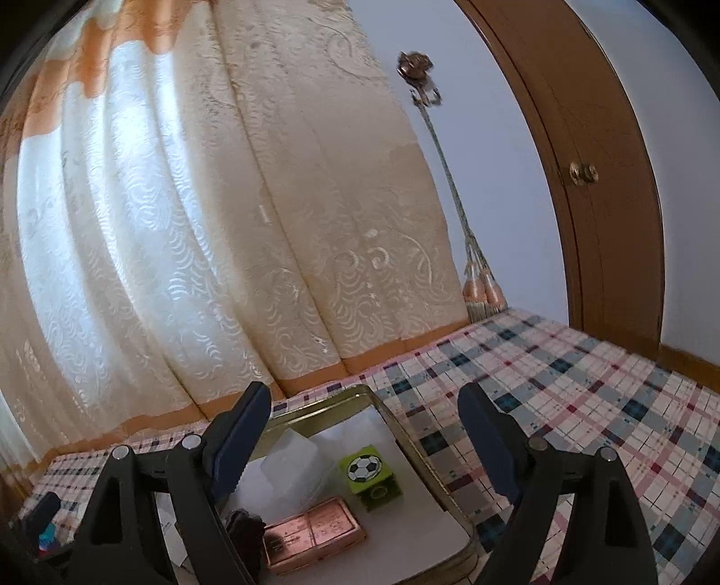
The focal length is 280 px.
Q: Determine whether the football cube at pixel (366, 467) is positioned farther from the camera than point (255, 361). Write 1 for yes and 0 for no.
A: 0
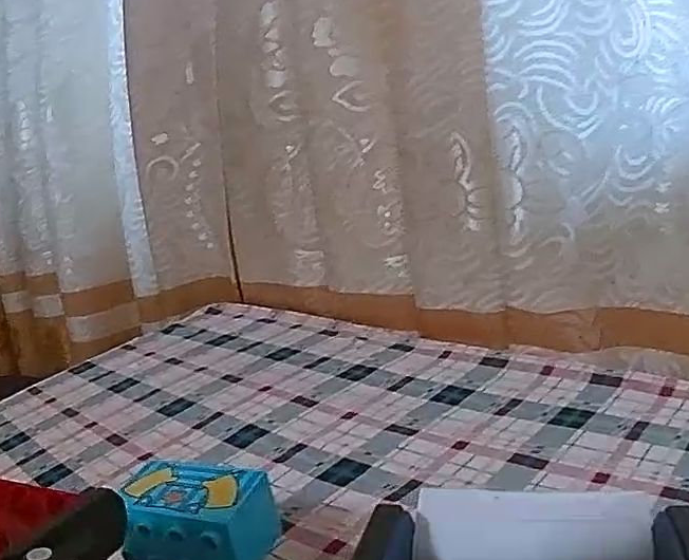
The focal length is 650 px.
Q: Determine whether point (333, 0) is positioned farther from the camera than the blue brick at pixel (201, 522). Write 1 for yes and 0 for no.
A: 1
